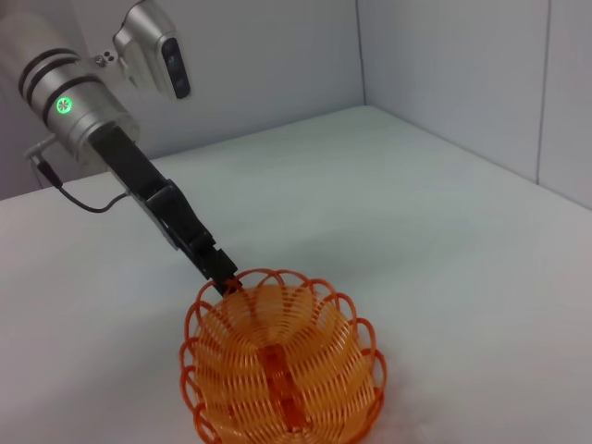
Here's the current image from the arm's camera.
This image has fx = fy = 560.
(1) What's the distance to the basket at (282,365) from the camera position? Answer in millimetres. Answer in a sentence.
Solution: The depth of the basket at (282,365) is 402 mm.
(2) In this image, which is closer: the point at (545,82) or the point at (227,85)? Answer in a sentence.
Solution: Of the point at (545,82) and the point at (227,85), the one in front from the camera's view is the point at (545,82).
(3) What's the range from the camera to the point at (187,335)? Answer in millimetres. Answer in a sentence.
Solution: The camera is separated from the point at (187,335) by 444 mm.
